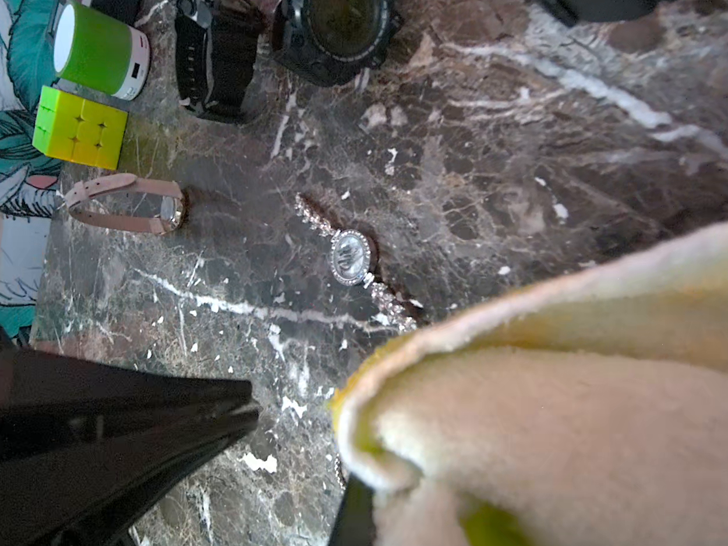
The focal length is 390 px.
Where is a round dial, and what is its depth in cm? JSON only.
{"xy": [352, 249], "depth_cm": 19.1}
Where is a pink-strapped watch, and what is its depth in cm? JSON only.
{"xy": [84, 191], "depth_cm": 25.5}
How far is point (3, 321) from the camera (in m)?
0.525
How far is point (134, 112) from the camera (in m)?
0.370
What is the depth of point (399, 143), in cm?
18.5
